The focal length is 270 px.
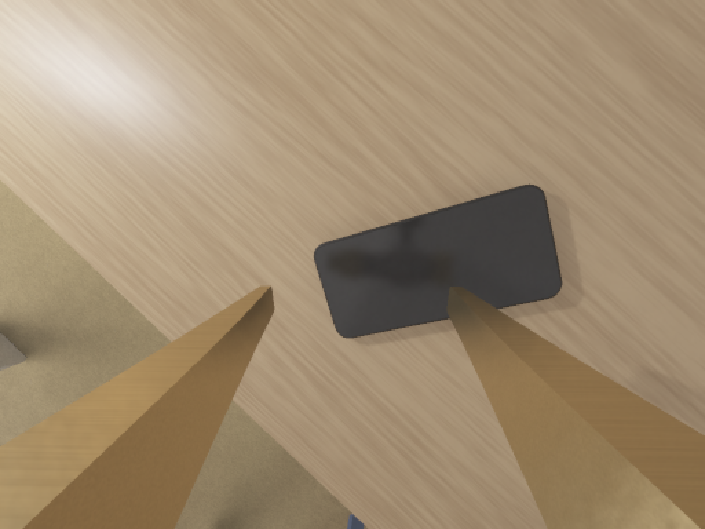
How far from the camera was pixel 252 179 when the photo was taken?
0.652 feet

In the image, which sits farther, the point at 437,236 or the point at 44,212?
the point at 44,212

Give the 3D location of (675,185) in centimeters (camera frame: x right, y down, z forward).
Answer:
(18.6, -4.6, 15.3)

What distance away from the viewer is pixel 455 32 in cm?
16.0

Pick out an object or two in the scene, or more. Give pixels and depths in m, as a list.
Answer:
- phone (439, 256): 0.176 m

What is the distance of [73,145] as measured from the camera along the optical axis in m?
0.22

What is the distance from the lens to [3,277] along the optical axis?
1.47 m

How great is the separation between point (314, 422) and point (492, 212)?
0.21 metres

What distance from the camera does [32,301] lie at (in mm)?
1457

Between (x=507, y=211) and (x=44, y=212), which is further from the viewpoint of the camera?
(x=44, y=212)

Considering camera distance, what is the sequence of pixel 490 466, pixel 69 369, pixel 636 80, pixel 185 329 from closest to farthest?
pixel 636 80, pixel 490 466, pixel 185 329, pixel 69 369

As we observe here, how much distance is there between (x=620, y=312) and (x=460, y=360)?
0.337 ft

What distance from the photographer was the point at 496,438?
0.20 m

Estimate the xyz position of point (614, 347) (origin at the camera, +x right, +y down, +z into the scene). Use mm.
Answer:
(171, 54, 174)

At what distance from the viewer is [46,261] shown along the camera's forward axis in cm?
139.1

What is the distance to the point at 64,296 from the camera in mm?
1411

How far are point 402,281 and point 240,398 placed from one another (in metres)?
0.18

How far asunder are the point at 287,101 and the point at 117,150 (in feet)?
0.49
